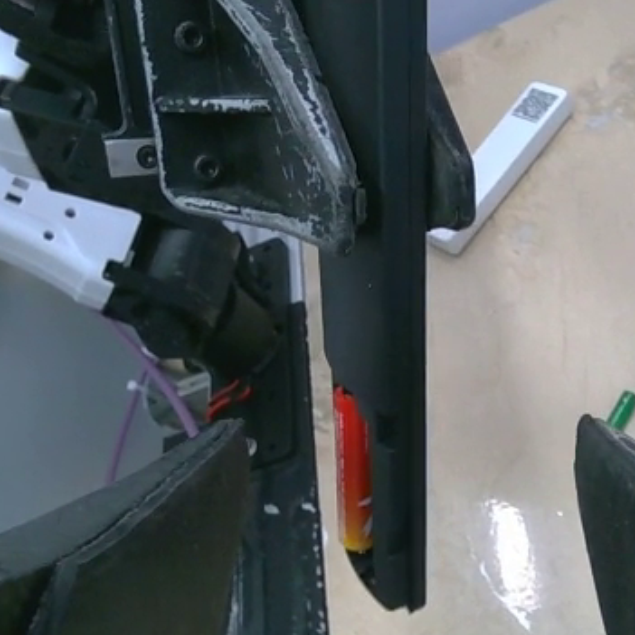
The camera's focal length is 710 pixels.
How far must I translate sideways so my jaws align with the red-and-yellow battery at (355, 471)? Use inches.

left: 0.5

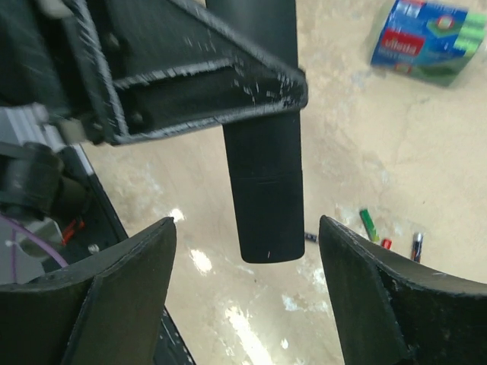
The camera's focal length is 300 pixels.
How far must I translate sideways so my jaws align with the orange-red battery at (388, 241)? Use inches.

right: 6.9

